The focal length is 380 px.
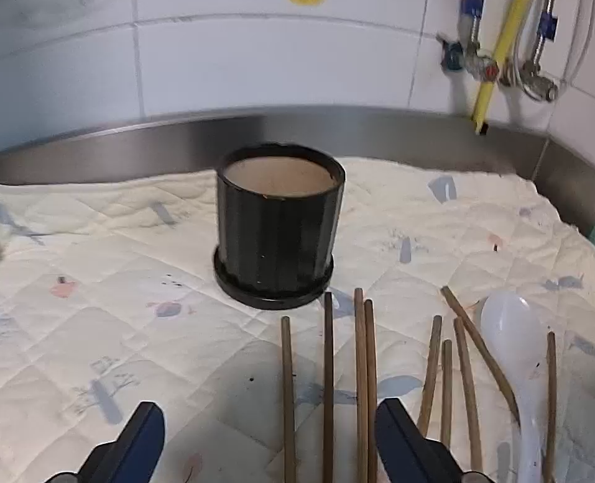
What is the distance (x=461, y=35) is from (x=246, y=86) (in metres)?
0.29

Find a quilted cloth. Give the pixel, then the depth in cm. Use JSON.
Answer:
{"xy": [81, 308], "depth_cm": 30.0}

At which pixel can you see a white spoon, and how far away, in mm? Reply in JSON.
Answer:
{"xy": [513, 333], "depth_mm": 328}

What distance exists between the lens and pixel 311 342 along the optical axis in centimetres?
30.1

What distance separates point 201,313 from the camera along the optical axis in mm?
313

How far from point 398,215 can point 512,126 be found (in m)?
0.29

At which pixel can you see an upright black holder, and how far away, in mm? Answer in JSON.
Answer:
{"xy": [277, 234], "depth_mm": 283}

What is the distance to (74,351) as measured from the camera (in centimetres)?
26.3

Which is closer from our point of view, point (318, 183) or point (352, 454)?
point (352, 454)

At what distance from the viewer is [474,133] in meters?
0.51

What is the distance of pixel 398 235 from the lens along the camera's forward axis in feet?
1.41

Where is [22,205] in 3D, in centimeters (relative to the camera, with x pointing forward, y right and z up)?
(33.9, -29.5, 5.2)

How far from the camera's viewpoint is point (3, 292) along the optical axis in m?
0.30

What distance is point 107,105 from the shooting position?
356mm

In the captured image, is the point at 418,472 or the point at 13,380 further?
the point at 13,380

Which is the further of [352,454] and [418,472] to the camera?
[352,454]

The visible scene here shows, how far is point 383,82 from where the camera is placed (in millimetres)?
447

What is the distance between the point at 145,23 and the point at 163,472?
1.296 feet

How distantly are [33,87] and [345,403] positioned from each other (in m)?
0.42

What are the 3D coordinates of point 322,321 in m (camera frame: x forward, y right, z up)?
(0.320, 0.021, -0.068)
